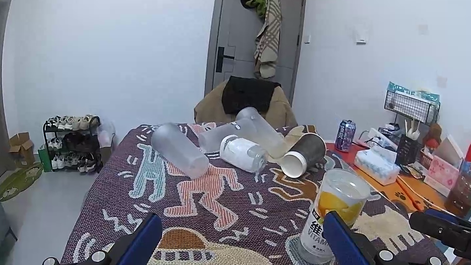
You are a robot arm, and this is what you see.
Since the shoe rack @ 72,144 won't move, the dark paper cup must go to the left in the image to meet it.
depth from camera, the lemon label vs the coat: closer
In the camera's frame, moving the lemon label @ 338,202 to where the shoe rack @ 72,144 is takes 1733 millimeters to the left, 177 millimeters up and 1234 millimeters forward.
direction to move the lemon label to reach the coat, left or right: left
